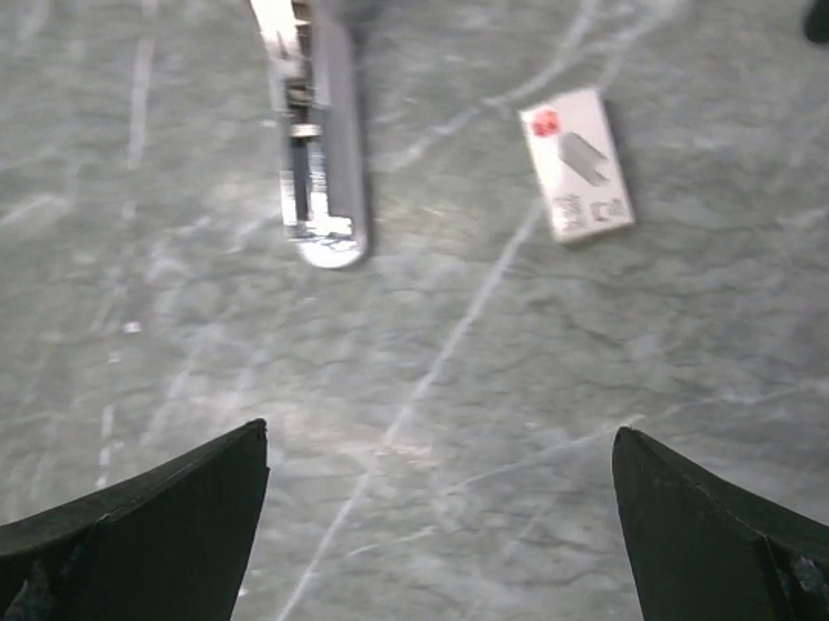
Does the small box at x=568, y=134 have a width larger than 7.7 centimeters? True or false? False.
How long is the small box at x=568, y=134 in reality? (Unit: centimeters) 5.5 centimeters.
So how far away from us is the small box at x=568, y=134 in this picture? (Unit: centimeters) 23.2 centimeters.
